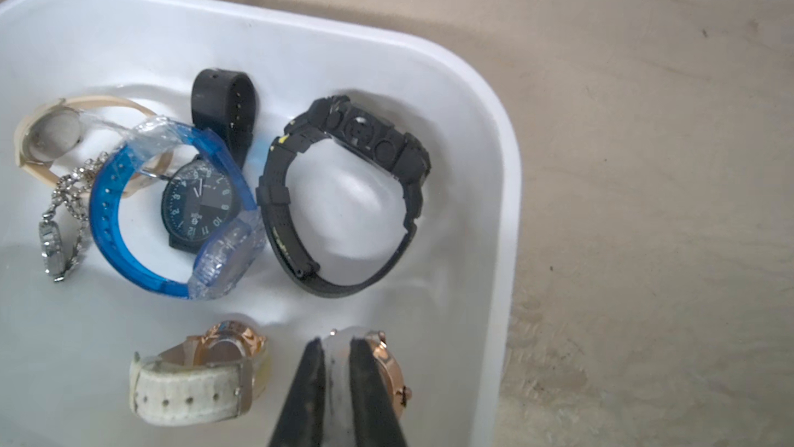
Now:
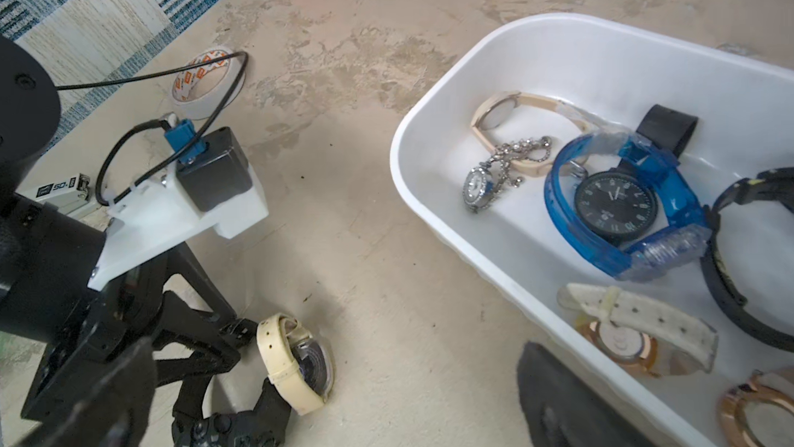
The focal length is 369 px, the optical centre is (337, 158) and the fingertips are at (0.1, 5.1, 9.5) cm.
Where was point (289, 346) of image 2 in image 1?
out of view
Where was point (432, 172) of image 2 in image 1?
[0, 247]
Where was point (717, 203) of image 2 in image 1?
[268, 169]
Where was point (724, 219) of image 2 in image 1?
[295, 173]
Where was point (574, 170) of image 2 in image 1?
[149, 180]
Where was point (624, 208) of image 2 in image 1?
[209, 203]
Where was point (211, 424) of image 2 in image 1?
out of view
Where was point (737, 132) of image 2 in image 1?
[278, 78]
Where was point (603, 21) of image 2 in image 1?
out of view
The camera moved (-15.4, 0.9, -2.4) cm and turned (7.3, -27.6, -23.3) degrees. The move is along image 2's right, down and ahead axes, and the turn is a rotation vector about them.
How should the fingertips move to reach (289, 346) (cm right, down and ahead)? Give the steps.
In image 1: out of view, so can't triangulate
Depth ≈ 21.6 cm
Right of the camera ≈ -2.8 cm
Down from the camera ≈ 10.2 cm
From the fingertips = (right, down, depth) − fingertips = (-2.8, 10.2, 21.6) − (0.1, 5.1, 9.5) = (-2.9, 5.1, 12.1) cm
Would the fingertips close on that exact spot? no
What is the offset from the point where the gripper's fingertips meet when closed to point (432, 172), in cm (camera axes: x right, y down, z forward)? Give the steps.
In image 1: (0, 247)
Lens distortion: small
Without the rotation = (0, 247) rotated by (-7.3, 27.6, 23.3) degrees = (221, 190)
Shift in x = 221 − 432 = -211 px
Pixels from centre = 221 − 337 = -116 px
Depth = (focal length × move right − pixels from centre × move ahead) ÷ shift = (369 × (-15.4) − (-116) × (-2.4)) ÷ (-211) = (-5682.6 − 278.4) ÷ (-211) = -5961 ÷ (-211) = 28.3 cm
Right of the camera = (x − centre x) × depth ÷ focal length = (432 − 337) × 28.3 ÷ 369 = 7.3 cm
Down from the camera = (y − centre y) × depth ÷ focal length = (172 − 158) × 28.3 ÷ 369 = 1.1 cm
From the fingertips = (right, down, depth) − fingertips = (7.3, 1.1, 28.3) − (0.1, 5.1, 9.5) = (7.2, -4.0, 18.8) cm
Would the fingertips close on that exact spot? no
